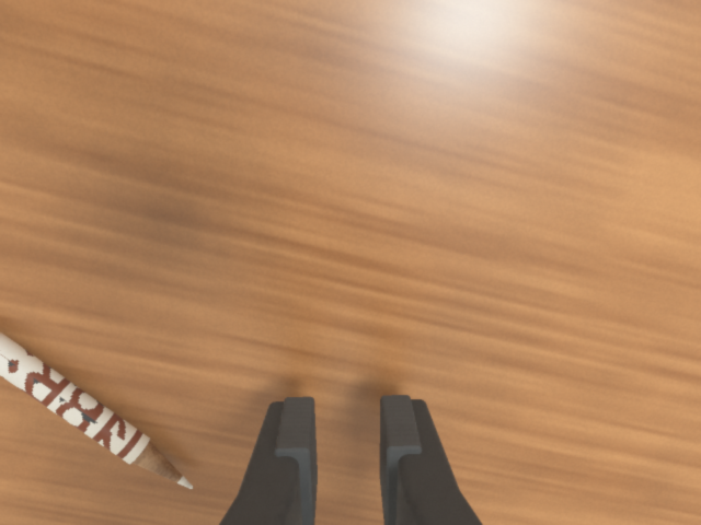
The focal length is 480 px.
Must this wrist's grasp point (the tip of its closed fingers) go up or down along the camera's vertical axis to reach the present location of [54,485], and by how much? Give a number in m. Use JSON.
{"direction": "down", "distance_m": 0.020}

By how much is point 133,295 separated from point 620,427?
0.134 m

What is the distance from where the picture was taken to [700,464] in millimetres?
137

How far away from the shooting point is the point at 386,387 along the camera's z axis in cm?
12.6

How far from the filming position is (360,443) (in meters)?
0.132

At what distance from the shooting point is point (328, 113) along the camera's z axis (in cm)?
10.5

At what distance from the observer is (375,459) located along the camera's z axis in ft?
0.438

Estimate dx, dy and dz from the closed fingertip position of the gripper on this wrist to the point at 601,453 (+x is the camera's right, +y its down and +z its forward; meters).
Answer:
(0.071, 0.012, 0.021)

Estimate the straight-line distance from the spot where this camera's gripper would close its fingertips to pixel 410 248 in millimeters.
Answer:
48

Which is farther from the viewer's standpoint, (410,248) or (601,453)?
(601,453)

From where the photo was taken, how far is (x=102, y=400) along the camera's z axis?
0.411 feet

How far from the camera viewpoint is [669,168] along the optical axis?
0.111 meters

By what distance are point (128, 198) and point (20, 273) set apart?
33mm

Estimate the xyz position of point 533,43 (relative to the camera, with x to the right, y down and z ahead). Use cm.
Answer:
(3.9, -4.7, 10.2)

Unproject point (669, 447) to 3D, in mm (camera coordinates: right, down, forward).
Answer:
(90, 52, 135)

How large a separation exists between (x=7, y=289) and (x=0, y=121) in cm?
3.9

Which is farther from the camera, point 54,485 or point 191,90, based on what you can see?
point 54,485

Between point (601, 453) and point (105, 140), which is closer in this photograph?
point (105, 140)

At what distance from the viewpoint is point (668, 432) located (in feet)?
0.438

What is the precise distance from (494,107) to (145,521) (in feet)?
0.477

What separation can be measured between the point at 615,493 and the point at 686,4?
0.128 m

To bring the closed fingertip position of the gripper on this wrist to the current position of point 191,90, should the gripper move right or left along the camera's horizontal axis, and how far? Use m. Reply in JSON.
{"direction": "left", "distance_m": 0.034}

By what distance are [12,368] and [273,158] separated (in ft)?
0.262

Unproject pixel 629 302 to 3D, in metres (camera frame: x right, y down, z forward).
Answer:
(0.070, 0.010, 0.121)

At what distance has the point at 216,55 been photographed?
0.101 meters
